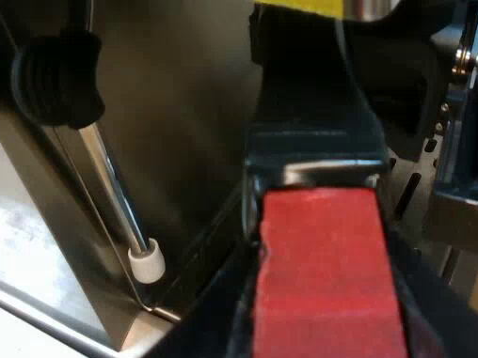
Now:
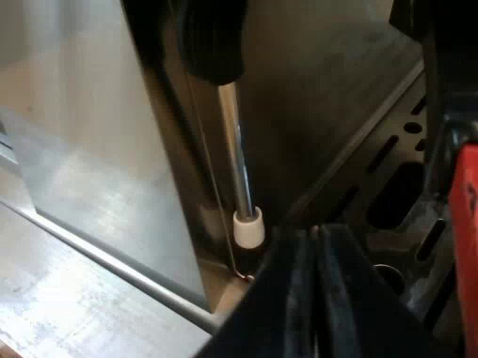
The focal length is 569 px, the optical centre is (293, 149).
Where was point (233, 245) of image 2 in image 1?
[133, 280]
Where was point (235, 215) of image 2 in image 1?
[129, 251]
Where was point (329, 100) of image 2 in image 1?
[230, 120]
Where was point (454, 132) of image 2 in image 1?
[257, 178]
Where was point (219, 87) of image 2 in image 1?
[80, 131]
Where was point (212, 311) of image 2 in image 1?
[118, 349]
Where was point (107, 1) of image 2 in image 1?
out of view
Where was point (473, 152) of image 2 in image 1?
[275, 200]
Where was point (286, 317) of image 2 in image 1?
on the gripper
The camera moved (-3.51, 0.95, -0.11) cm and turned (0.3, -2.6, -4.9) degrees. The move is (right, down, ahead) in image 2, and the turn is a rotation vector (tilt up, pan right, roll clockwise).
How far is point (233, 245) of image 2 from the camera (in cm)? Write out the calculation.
In image 1: (133, 280)
Lens distortion: small
Without the rotation = (133, 280) rotated by (-0.3, 2.6, 4.9) degrees = (150, 269)
Parallax in x = 150 − 233 = -83 px
Pixels from centre = 150 − 293 = -143 px
Depth = (focal length × move right − pixels from centre × move ahead) ÷ parallax = (569 × (-3.51) − (-143) × (-0.11)) ÷ (-83) = (-1997.19 − 15.73) ÷ (-83) = -2012.92 ÷ (-83) = 24.3 cm
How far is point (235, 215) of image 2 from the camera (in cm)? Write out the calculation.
In image 1: (129, 251)
Lens distortion: small
Without the rotation = (129, 251) rotated by (-0.3, 2.6, 4.9) degrees = (148, 240)
Parallax in x = 148 − 235 = -87 px
Pixels from centre = 148 − 293 = -145 px
Depth = (focal length × move right − pixels from centre × move ahead) ÷ parallax = (569 × (-3.51) − (-145) × (-0.11)) ÷ (-87) = (-1997.19 − 15.95) ÷ (-87) = -2013.14 ÷ (-87) = 23.1 cm
